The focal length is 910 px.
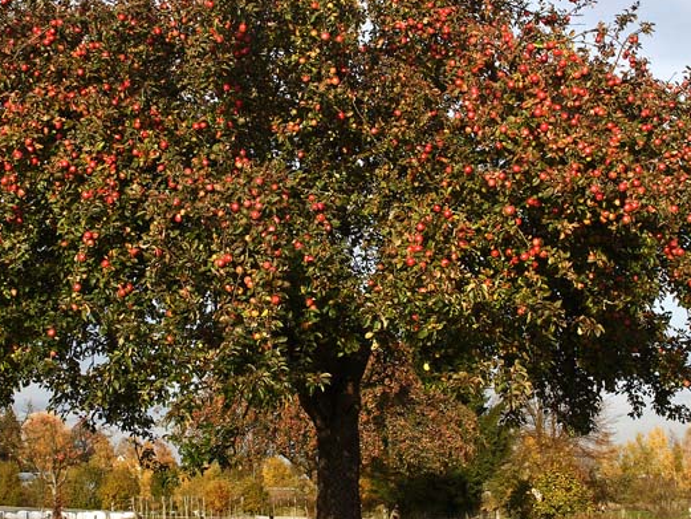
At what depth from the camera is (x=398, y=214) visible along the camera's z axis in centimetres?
1328

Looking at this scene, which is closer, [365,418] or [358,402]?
[358,402]

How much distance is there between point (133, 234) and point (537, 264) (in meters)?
5.70

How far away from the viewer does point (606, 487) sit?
64365 millimetres

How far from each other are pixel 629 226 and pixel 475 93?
2791mm

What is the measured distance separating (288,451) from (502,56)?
31462 millimetres

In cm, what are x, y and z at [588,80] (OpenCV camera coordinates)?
(356, -263, 1347)

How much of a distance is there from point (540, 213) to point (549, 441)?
164 feet

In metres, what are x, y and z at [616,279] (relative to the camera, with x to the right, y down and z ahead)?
(4.01, 0.29, 13.79)

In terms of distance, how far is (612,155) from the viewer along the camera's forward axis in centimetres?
1211

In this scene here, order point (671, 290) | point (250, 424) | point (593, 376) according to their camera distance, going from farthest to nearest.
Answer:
point (250, 424) → point (593, 376) → point (671, 290)

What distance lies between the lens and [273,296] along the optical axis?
11.4 meters

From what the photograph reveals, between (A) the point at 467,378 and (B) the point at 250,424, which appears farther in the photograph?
(B) the point at 250,424

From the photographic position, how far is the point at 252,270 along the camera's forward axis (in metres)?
11.6

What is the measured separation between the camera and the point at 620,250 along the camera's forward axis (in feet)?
44.7

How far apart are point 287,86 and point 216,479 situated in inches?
2232

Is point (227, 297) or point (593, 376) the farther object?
point (593, 376)

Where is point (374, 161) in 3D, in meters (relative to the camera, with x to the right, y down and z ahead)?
(0.48, -1.61, 14.95)

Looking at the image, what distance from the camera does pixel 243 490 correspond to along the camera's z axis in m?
66.1

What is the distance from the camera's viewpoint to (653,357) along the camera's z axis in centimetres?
1667

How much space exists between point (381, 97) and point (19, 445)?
1947 inches

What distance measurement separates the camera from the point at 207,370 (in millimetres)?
12155

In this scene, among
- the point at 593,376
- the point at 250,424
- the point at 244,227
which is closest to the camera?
the point at 244,227
